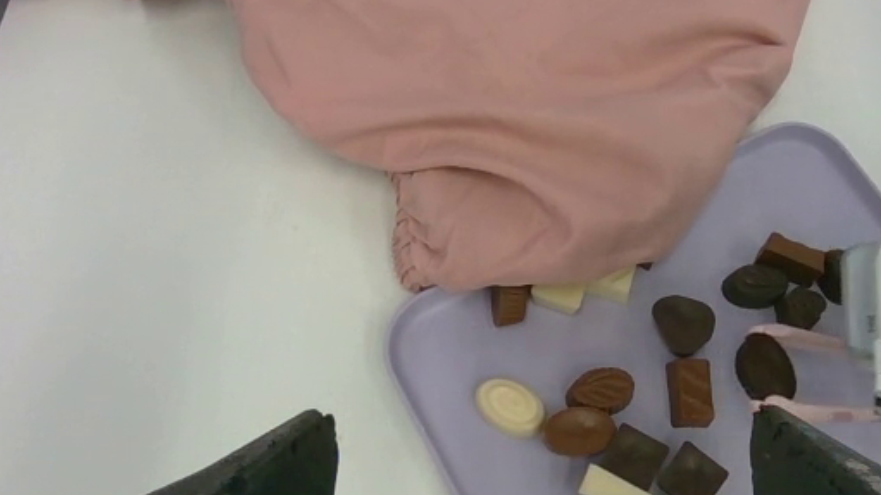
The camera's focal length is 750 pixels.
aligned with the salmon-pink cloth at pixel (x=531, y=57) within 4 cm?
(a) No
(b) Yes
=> a
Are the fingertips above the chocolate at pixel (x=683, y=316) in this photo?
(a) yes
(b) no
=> b
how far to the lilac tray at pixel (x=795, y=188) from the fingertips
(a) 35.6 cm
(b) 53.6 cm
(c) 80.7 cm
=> a
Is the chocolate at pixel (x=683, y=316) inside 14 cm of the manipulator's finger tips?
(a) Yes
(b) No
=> b
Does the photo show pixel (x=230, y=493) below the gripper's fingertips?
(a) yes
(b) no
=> a
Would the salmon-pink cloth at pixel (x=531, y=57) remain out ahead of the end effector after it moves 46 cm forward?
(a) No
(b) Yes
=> a
